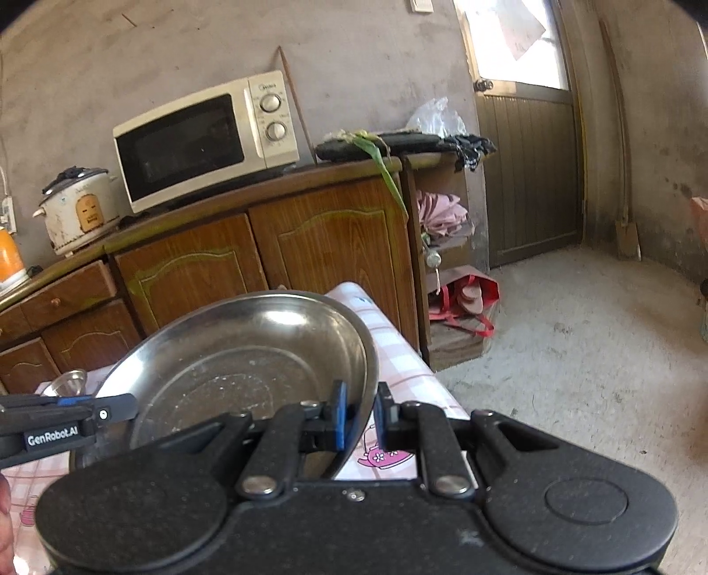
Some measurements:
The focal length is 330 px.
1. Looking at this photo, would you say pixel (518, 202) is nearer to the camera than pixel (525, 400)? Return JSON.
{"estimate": false}
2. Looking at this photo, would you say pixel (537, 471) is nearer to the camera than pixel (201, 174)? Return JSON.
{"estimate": true}
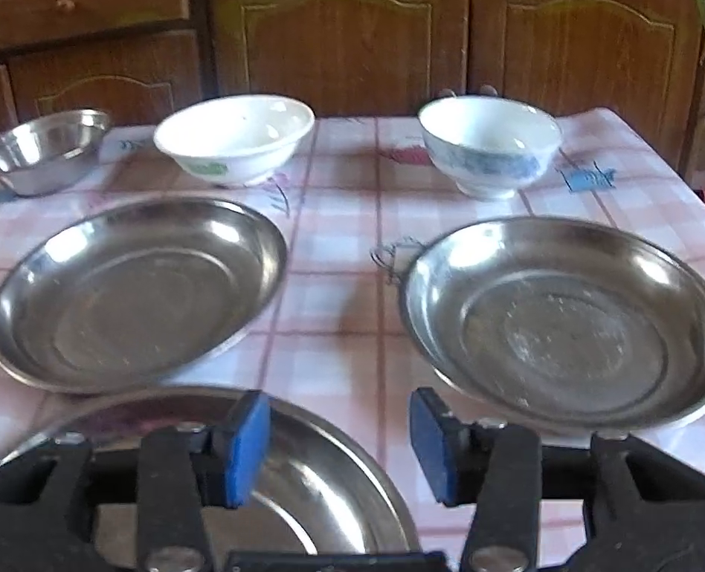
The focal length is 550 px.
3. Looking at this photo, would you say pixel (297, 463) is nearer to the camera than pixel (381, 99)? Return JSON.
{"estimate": true}
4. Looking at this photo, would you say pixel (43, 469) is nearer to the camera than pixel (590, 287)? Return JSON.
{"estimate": true}
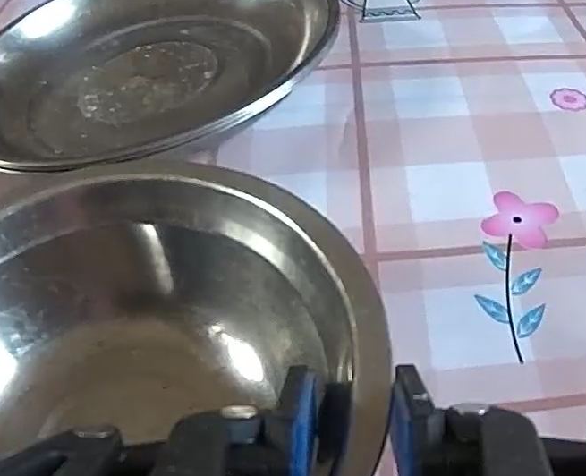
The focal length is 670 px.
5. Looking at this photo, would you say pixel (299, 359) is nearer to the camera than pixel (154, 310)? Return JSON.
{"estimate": true}
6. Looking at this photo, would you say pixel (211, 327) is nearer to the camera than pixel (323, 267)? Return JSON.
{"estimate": false}
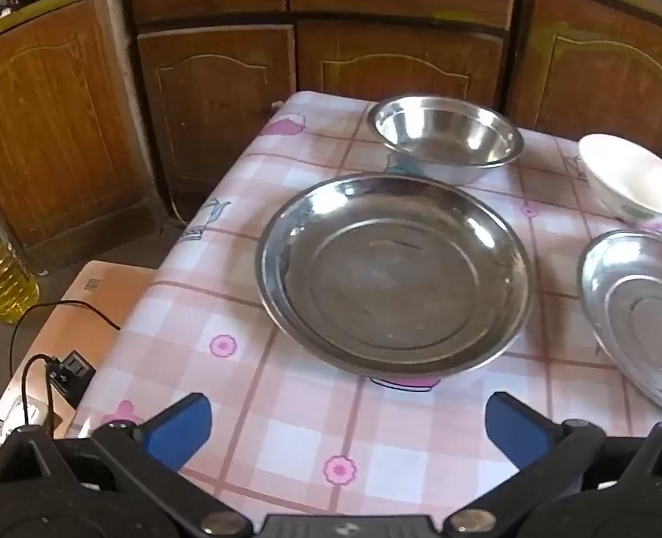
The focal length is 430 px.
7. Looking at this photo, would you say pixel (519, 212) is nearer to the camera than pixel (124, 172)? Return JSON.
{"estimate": true}
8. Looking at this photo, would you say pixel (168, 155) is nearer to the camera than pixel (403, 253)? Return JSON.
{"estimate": false}
